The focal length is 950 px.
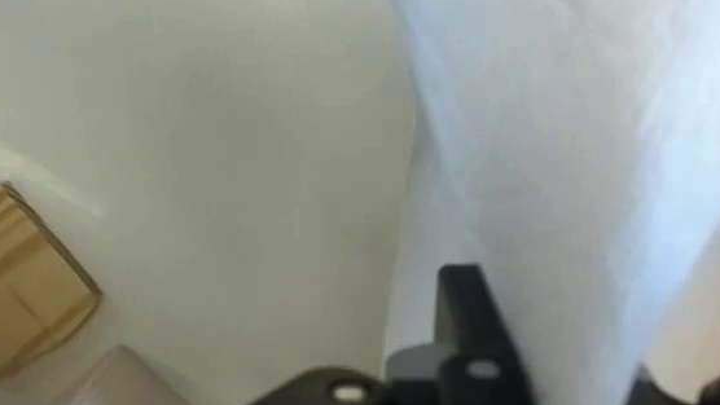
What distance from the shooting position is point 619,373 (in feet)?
0.424

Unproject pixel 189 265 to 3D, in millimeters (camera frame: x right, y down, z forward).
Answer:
(-64, 24, 355)

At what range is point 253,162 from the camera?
0.341m

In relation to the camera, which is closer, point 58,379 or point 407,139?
point 407,139

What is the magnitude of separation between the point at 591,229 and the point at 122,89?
23.2cm

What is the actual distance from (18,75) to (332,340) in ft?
0.496

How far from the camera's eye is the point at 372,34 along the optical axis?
324mm

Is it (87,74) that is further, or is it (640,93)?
(87,74)

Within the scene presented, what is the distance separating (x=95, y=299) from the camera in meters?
0.353

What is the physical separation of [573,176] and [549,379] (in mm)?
34

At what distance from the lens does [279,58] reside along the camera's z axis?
1.081 ft

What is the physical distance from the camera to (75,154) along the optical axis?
0.346 metres

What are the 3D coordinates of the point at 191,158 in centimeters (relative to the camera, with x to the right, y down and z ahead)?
(-6.2, -1.6, 34.3)

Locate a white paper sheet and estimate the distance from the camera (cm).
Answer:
[596,64], 15.2 cm

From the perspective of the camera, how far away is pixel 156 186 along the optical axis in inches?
13.67

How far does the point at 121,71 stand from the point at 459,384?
0.244m

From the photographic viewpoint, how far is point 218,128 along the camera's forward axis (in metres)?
0.339

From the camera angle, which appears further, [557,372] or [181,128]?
[181,128]
